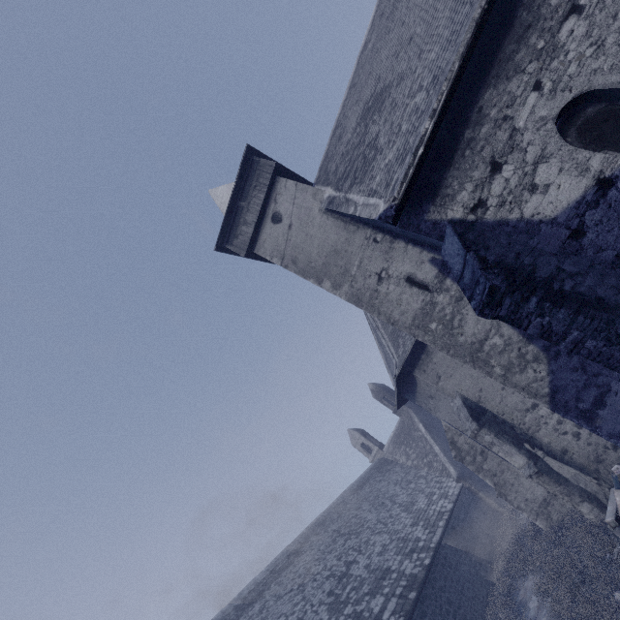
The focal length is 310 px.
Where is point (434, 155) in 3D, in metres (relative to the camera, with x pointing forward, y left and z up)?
(6.05, -2.43, 3.02)

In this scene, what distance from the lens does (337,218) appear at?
33.5ft

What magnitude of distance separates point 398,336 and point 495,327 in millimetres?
6023

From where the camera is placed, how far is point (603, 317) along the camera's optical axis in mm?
3926

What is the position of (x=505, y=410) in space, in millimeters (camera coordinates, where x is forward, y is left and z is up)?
(10914, -6872, -3530)

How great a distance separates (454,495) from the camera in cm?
1877

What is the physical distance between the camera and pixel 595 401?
6410mm

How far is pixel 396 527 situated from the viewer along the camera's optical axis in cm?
1728

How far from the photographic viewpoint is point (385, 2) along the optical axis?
1044 centimetres

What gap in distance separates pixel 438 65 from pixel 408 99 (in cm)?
90

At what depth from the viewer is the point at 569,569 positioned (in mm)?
8828

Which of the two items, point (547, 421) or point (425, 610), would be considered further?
point (425, 610)

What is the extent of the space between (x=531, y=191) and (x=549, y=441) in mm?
9095

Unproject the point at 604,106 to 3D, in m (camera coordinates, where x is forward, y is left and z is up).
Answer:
(4.86, -4.63, 3.20)

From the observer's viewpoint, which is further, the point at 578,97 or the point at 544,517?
the point at 544,517

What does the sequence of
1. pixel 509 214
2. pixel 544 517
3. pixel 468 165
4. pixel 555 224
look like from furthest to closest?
pixel 544 517 → pixel 468 165 → pixel 509 214 → pixel 555 224

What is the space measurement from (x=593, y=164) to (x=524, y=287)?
89.3 inches

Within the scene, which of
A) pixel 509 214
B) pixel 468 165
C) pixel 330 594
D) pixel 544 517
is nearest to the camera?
pixel 509 214

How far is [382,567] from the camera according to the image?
567 inches

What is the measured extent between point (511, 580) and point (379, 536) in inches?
247

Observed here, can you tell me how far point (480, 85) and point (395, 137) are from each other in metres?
1.92

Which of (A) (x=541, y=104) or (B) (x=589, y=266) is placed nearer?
(B) (x=589, y=266)

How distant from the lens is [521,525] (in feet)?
48.6
